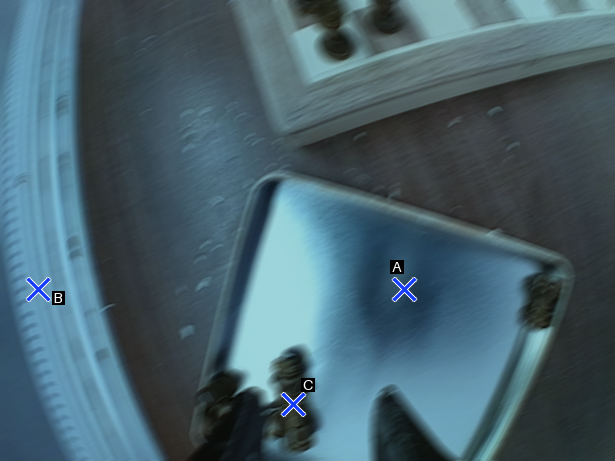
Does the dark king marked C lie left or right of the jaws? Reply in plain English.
That's left.

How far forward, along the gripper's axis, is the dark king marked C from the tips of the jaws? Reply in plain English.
I'd say 1.5 in.

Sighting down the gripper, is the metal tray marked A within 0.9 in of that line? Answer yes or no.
No.

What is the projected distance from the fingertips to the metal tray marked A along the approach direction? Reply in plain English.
Estimated 2.7 in.

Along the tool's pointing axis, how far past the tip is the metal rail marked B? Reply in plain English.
Looks like 4.1 in.

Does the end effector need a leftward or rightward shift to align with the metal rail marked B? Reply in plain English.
Left, that's it.

